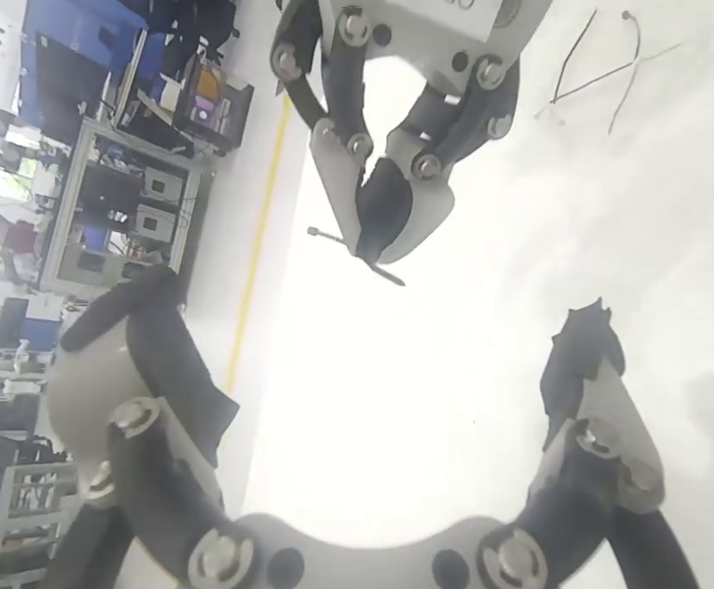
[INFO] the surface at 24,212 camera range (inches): 132.1
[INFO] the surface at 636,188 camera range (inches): 9.7
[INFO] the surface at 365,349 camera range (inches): 16.6
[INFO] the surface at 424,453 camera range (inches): 13.1
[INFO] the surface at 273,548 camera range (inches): 2.4
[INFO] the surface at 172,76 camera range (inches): 125.5
